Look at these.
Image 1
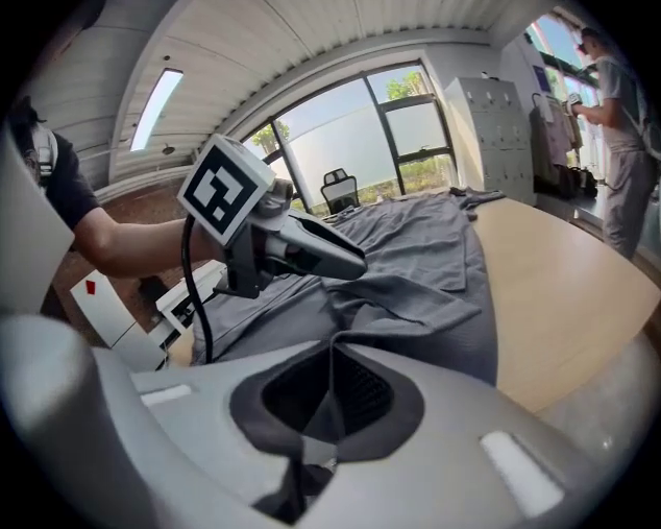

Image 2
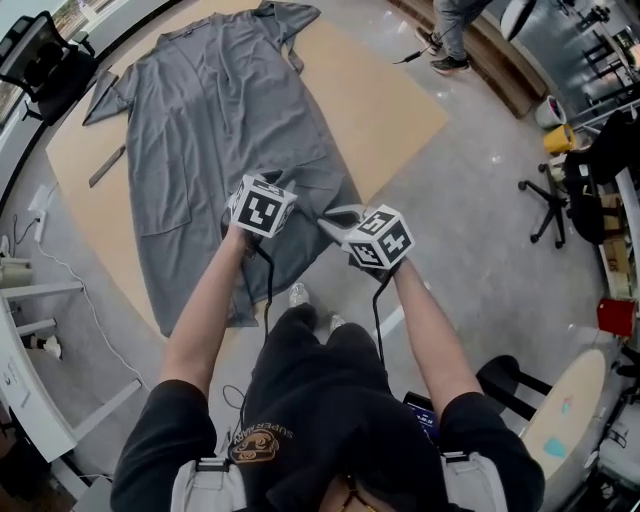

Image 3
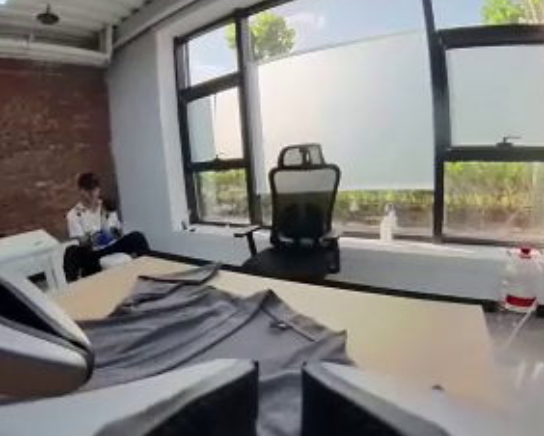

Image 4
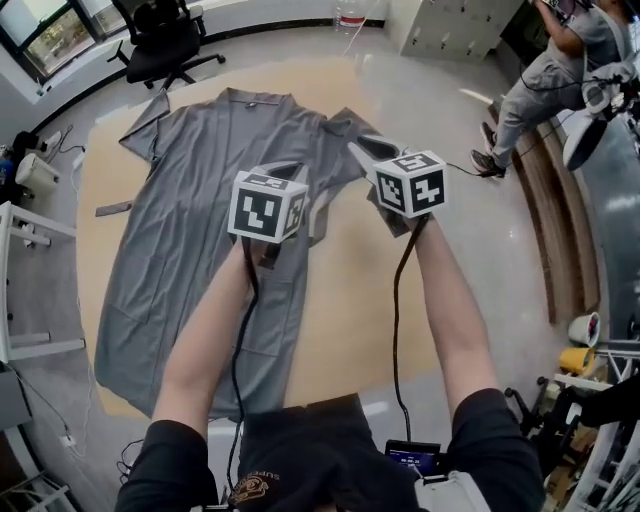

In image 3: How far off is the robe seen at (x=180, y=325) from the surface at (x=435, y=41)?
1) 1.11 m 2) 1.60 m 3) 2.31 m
3
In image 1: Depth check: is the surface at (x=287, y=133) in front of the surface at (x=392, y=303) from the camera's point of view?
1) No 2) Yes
1
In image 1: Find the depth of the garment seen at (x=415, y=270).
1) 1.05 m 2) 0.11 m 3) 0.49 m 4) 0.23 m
4
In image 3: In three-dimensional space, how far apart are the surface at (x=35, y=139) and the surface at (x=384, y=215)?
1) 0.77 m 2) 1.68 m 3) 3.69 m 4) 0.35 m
3
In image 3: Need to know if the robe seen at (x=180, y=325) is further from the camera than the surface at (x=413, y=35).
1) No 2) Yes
1
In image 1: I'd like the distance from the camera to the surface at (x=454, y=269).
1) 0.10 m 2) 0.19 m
2
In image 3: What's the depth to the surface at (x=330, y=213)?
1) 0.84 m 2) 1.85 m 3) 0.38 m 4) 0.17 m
2
